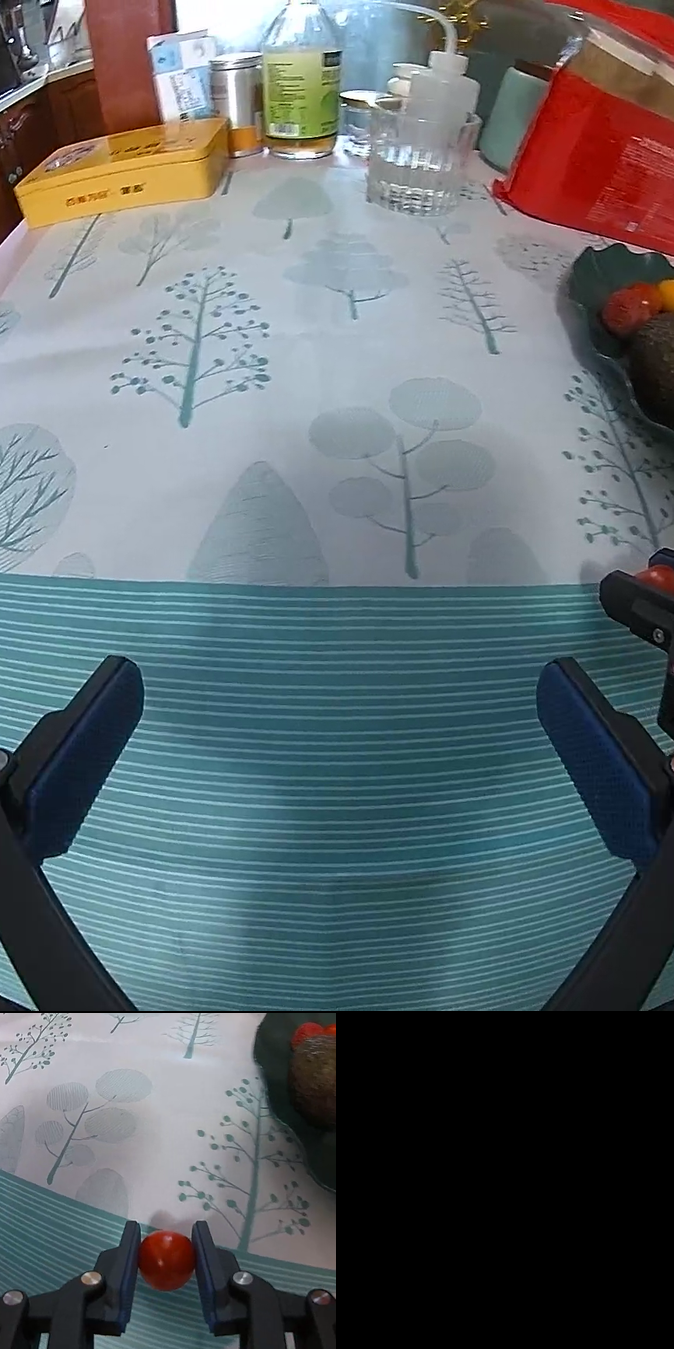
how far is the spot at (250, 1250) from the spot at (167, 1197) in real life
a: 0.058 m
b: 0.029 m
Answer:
a
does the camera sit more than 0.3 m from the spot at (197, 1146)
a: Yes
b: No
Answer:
b
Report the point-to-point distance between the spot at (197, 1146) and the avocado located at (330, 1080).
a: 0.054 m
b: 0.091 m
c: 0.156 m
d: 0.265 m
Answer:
b
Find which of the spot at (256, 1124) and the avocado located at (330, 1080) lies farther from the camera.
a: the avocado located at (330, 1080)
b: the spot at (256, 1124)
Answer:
b
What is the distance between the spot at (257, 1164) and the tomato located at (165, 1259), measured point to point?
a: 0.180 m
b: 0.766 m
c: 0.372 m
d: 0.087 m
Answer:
d
